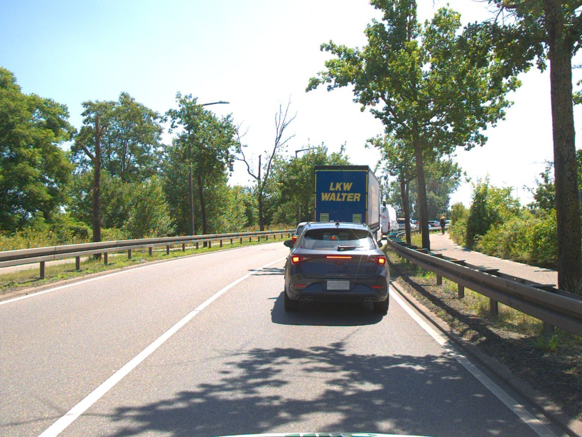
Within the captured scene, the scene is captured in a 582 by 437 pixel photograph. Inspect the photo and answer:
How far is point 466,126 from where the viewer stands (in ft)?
62.1

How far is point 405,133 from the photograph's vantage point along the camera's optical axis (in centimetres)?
1857

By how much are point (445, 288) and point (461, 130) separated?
8.61 m

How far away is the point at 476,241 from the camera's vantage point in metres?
25.9

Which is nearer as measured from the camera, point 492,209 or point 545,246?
point 545,246

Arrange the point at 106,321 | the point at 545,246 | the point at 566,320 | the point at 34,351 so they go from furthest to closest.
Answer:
1. the point at 545,246
2. the point at 106,321
3. the point at 34,351
4. the point at 566,320

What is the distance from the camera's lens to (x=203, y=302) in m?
10.8

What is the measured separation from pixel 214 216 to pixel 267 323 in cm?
3752

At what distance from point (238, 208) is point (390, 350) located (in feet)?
154

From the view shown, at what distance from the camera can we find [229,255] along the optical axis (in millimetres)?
25105

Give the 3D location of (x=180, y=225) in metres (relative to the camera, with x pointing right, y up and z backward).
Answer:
(-8.29, -0.54, -44.15)

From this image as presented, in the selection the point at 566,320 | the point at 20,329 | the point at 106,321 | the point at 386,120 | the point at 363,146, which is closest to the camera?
the point at 566,320

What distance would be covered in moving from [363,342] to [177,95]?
26.5m

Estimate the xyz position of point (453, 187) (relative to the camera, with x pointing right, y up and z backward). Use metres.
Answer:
(7.70, 1.42, -27.79)

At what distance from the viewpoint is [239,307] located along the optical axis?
10159mm

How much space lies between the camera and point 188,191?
43.9 m

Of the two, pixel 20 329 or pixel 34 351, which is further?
pixel 20 329

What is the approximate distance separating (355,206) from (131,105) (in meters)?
34.7

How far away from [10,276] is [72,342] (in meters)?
8.64

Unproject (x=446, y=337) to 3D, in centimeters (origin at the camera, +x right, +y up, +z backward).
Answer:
(203, -147, -765)

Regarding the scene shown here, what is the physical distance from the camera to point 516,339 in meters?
6.65

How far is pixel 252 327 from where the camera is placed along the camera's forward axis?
8.21m
